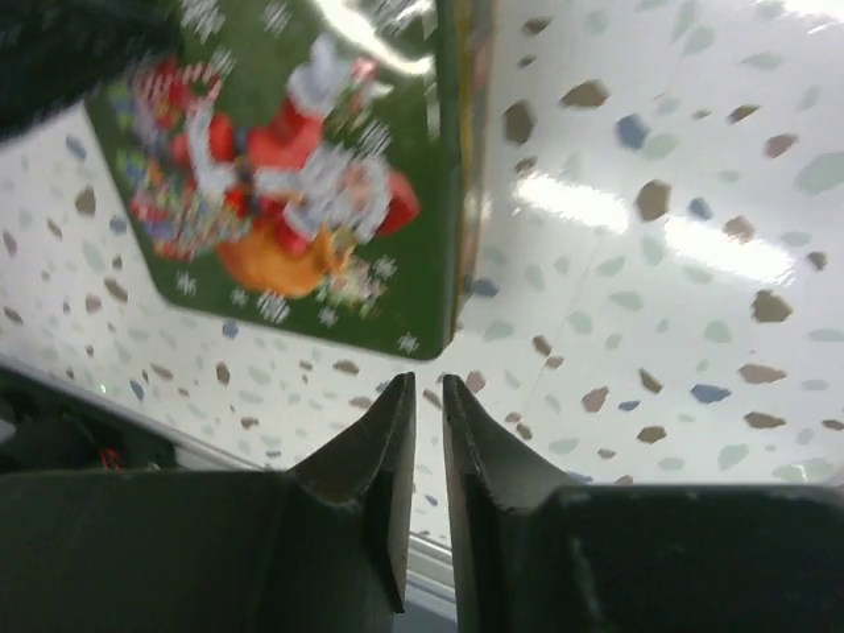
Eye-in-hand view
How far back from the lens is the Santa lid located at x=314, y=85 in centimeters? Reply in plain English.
Looks like 18.7 cm.
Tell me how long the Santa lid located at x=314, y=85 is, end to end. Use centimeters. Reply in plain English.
Maybe 2.6 cm.
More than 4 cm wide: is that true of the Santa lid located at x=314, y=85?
no
